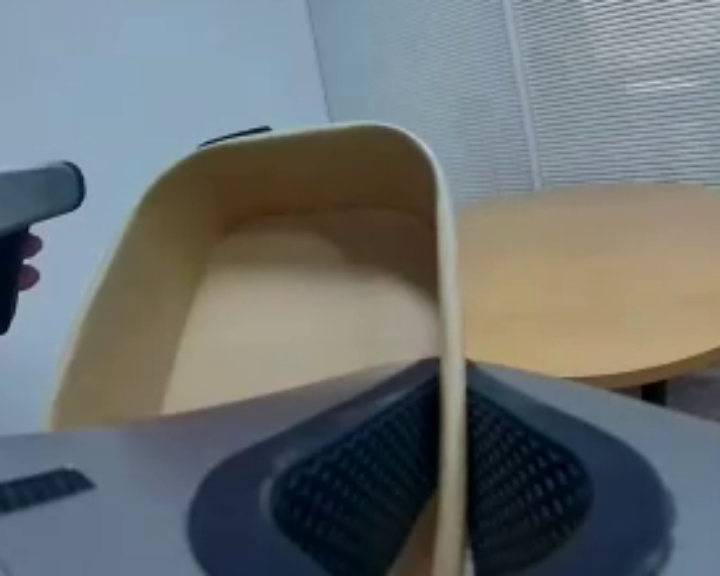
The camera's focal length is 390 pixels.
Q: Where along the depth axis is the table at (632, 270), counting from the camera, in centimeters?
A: approx. 60.1cm
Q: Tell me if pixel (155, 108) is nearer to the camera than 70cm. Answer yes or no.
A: no
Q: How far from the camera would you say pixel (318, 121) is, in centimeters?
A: approx. 200.9cm
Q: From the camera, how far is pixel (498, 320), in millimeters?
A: approx. 618mm
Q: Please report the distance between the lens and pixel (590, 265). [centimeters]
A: approx. 67.5cm
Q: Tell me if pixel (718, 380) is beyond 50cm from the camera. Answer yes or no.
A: yes
